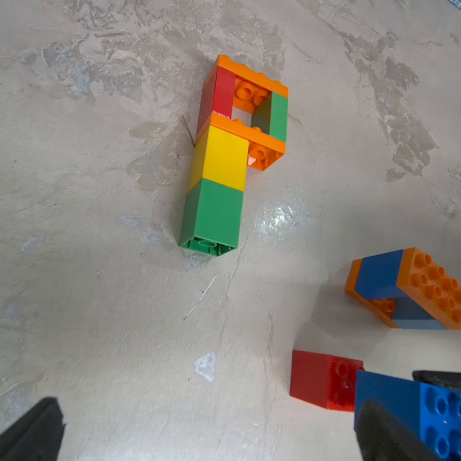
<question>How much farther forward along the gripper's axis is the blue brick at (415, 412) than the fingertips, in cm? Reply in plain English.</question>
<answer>The blue brick at (415, 412): 3.6 centimeters.</answer>
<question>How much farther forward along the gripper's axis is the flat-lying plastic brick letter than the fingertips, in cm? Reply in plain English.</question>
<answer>The flat-lying plastic brick letter: 15.1 centimeters.</answer>
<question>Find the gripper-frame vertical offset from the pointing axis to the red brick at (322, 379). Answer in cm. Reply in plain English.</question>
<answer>Shift 7.9 centimeters down.</answer>
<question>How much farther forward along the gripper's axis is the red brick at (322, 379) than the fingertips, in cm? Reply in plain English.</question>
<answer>The red brick at (322, 379): 8.0 centimeters.</answer>
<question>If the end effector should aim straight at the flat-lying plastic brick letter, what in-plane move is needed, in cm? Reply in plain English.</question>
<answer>Just 0.7 centimeters right and 4.5 centimeters up.</answer>
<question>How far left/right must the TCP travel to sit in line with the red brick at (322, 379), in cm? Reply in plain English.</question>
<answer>Best guess: 7.4 centimeters right.</answer>
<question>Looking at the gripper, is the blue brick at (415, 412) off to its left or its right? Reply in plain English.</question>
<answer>Easy: right.</answer>
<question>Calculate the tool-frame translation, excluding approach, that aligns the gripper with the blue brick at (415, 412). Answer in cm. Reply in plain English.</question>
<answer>Shift 10.2 centimeters right and 5.0 centimeters down.</answer>
